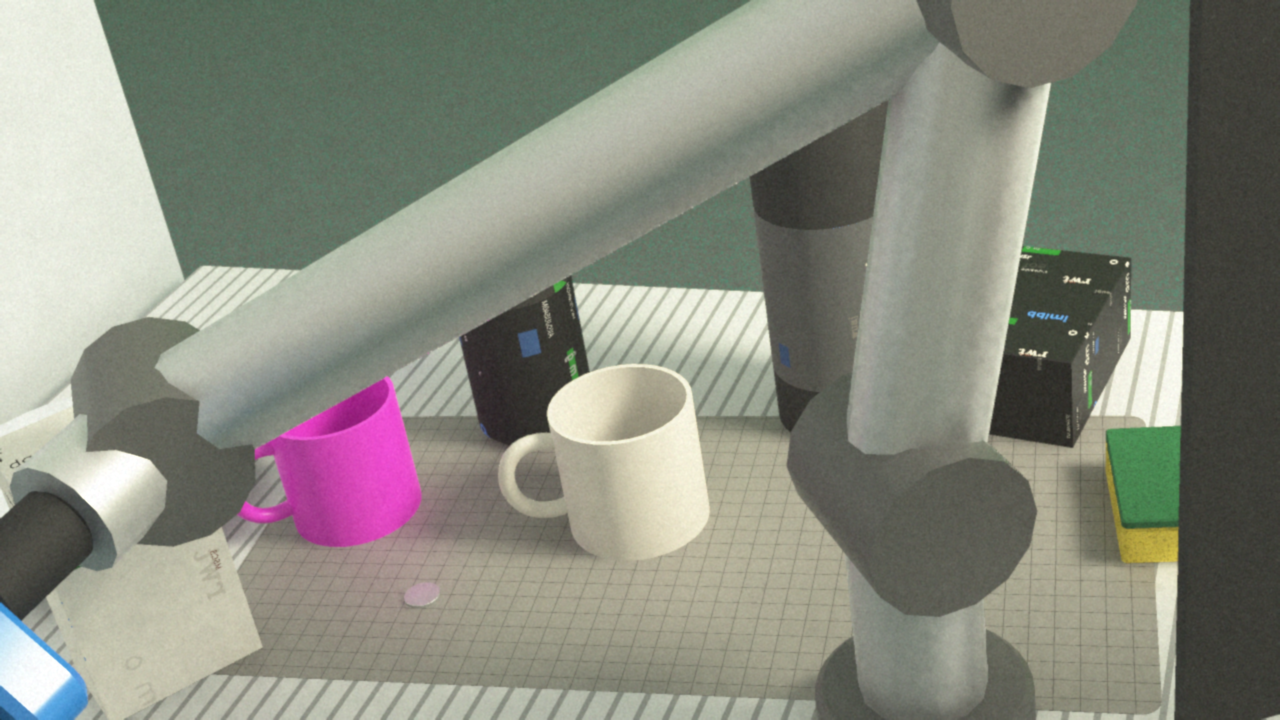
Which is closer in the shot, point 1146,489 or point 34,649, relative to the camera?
point 34,649

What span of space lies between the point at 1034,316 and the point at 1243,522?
419 millimetres

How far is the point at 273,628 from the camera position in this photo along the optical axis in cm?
99.6

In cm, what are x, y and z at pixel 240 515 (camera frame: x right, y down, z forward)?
(-25.0, 9.7, 104.8)

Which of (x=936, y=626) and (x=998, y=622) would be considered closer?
(x=936, y=626)

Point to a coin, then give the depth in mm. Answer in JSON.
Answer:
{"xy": [422, 595], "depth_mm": 999}

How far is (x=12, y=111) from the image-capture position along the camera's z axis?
1269 millimetres

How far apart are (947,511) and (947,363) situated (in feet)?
0.217

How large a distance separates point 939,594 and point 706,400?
0.416 metres

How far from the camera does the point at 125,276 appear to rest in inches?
55.21

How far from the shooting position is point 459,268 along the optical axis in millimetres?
726

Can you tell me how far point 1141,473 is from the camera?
950mm

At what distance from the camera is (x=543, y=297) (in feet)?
3.503

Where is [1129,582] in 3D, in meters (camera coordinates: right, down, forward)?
(0.268, 0.122, 0.919)

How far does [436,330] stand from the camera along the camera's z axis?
29.46 inches

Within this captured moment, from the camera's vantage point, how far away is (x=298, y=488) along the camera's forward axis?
1.041 m

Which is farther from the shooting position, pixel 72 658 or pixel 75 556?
pixel 72 658

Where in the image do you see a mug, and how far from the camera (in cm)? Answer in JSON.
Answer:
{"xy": [621, 478], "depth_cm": 97.0}

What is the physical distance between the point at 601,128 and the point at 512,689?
0.360 meters
